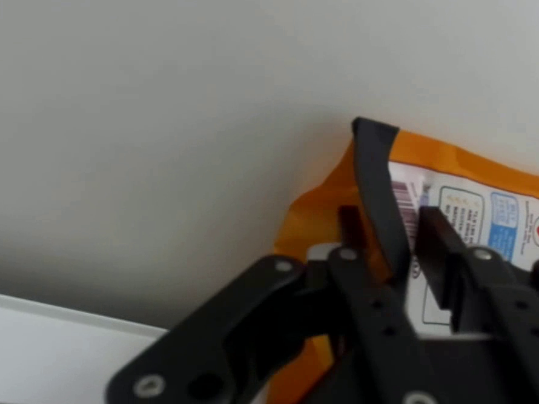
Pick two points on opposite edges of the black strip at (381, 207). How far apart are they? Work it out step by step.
Real size ≈ 5.3 cm
Edges: (373, 120), (387, 267)
Size in the image = √((387 - 373)² + (267 - 120)²) = 148 px
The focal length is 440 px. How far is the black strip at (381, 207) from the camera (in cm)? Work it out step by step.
Distance = focal length · real size / size in the image = 440 · 5.3 / 148 = 15.8 cm
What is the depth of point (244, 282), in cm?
11.2
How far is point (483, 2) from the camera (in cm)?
16.2
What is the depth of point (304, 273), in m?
0.119
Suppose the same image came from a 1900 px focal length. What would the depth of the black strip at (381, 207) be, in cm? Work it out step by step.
Distance = focal length · real size / size in the image = 1900 · 5.3 / 148 = 68.0 cm
